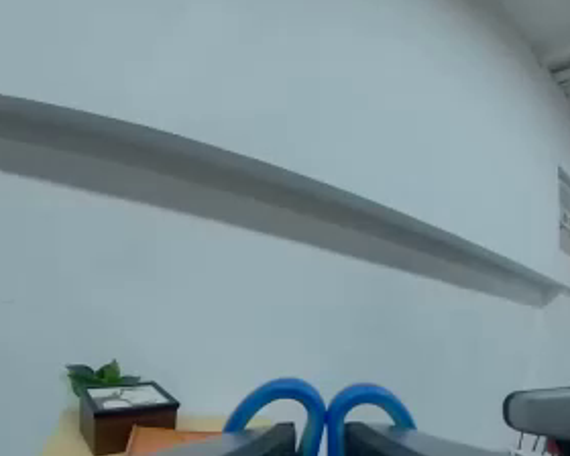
Question: Report the depth difference of the spot at pixel [306, 92] with respect to the spot at pixel [184, 121]. Use mm. A rough figure will do.
Answer: The spot at pixel [306, 92] sits 155 millimetres further back.

Question: Depth estimate for the spot at pixel [82, 155], please. Use mm. A rough figure will do.
Answer: 832 millimetres or so.

Question: For this image, determine the depth of the spot at pixel [206, 237]. Use mm. A rough figure will do.
Answer: 927 millimetres, roughly.

Question: Can you see whether the spot at pixel [72, 82] or the spot at pixel [92, 241] is farther from the camera?
Answer: The spot at pixel [92, 241] is the farther one.

Question: Distance, the spot at pixel [184, 121] to the spot at pixel [306, 92]? Use mm. A rough figure will do.
Answer: approx 389 millimetres

Question: Let me know the depth of the spot at pixel [540, 133]. Use mm. A rough figure will do.
Answer: The spot at pixel [540, 133] sits about 1585 millimetres away.

Question: What distance separates the spot at pixel [72, 82] from the spot at pixel [540, 133]? Use mm. A rough figure will do.
Answer: Straight line: 2354 millimetres.

Question: How much distance lies between the spot at pixel [92, 241] and the spot at pixel [206, 237], point to point? Use mm. A rough figure will do.
Answer: Estimated: 328 millimetres.

